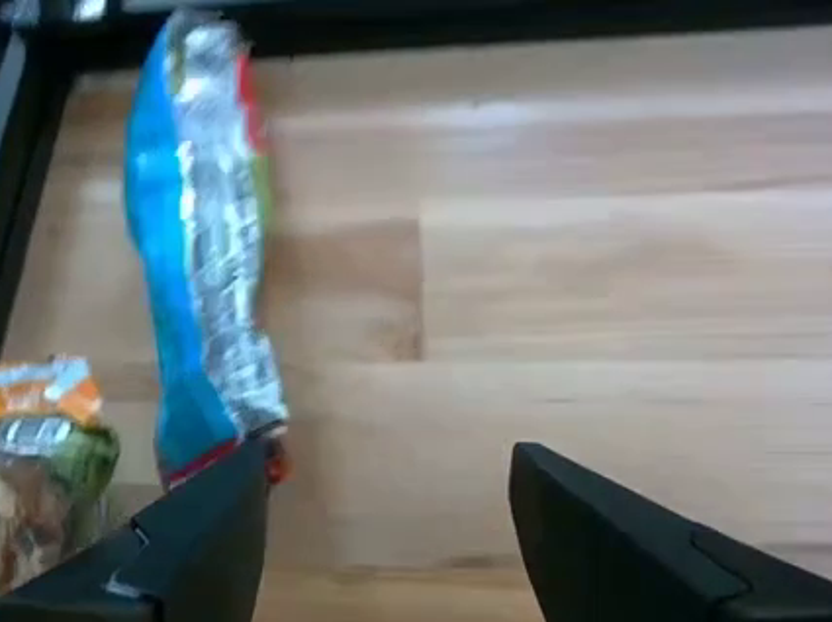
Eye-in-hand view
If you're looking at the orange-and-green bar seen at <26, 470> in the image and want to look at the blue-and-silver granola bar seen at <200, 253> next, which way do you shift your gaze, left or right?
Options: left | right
right

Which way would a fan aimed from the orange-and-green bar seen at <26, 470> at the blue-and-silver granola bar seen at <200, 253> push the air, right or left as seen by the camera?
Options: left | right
right

